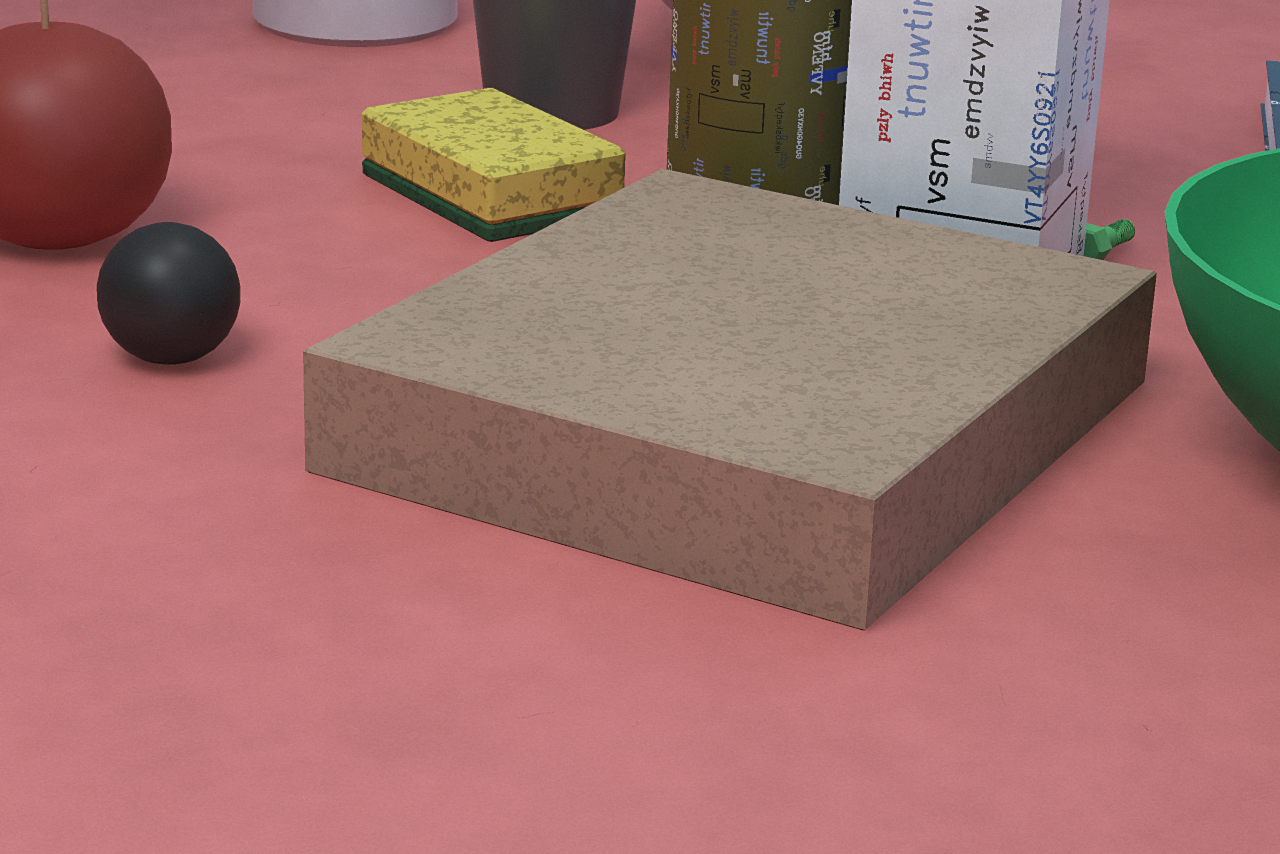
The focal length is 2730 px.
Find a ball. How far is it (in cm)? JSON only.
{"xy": [168, 293], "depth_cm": 80.0}
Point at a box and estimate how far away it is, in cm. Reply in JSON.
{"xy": [735, 388], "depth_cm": 72.5}
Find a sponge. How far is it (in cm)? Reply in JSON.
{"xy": [488, 161], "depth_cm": 93.7}
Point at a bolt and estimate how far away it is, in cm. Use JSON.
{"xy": [1107, 238], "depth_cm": 93.2}
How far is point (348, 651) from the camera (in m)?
0.661
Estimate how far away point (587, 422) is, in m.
0.701
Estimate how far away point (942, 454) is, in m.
0.698
